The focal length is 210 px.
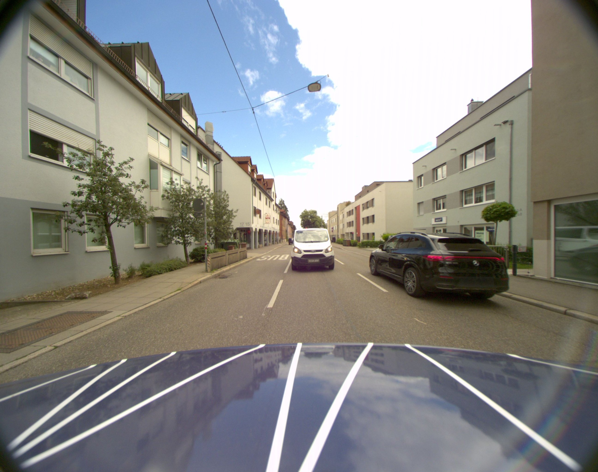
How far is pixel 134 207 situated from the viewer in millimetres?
6746

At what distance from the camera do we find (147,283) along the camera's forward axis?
762 cm

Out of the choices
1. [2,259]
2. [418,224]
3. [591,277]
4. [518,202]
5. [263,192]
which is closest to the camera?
[2,259]

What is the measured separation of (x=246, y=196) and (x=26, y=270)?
21.7m

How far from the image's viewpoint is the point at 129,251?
9449mm

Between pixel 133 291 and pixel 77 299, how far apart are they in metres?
1.24

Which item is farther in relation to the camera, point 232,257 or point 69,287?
point 232,257

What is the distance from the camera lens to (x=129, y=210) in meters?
6.93

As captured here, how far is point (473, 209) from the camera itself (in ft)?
48.9

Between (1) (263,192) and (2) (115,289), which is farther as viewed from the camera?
(1) (263,192)

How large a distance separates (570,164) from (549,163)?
560mm

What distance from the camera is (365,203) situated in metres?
40.2

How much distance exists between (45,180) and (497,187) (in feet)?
69.3

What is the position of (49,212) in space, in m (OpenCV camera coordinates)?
(-7.75, -0.79, 6.50)

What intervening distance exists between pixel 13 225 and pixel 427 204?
2510 centimetres

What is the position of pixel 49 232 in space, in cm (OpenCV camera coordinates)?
(-816, -20, 683)

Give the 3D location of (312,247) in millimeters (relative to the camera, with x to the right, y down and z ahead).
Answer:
(562, 402, 9630)

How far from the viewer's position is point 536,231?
7.01 m

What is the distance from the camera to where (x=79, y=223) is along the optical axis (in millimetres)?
7369

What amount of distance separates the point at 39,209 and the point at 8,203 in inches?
25.0

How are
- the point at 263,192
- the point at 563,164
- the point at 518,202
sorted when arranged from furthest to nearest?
the point at 263,192 → the point at 518,202 → the point at 563,164

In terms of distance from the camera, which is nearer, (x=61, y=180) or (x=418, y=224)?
(x=61, y=180)

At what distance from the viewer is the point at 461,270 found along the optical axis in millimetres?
3807
